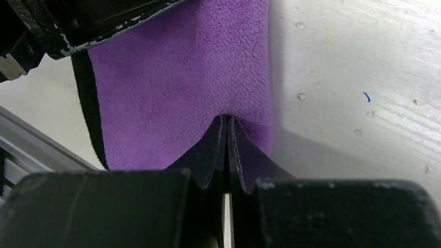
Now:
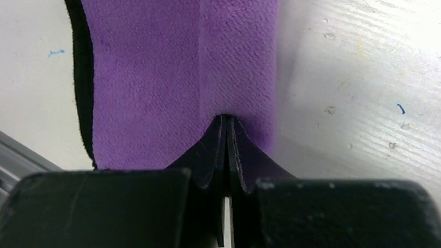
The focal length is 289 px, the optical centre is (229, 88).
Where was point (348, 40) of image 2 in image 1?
[318, 29]
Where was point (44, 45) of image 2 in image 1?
hidden
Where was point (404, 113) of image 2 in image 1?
[369, 101]
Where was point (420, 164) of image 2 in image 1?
[383, 150]
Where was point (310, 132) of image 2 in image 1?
[282, 117]
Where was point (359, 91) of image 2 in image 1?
[328, 79]
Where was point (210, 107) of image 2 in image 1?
moved
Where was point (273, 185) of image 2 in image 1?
on the gripper
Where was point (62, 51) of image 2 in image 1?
hidden
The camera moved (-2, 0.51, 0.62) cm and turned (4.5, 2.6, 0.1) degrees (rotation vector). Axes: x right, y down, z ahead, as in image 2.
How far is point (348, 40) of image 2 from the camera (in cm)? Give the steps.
Match in image 1: (318, 29)
Lens distortion: small
With the camera's turn undone = (318, 29) rotated by (-4.5, -2.6, -0.1) degrees = (303, 53)
Disparity in x = 303 − 348 = -45 px
Pixels from centre = 303 − 229 = 74 px
Depth = (focal length × move right − pixels from centre × move ahead) ÷ disparity = (289 × (-2) − 74 × 0.62) ÷ (-45) = (-578 − 45.88) ÷ (-45) = -623.88 ÷ (-45) = 13.9 cm
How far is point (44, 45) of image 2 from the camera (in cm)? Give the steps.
Match in image 1: hidden, so can't triangulate
Estimated depth ≈ 20.3 cm
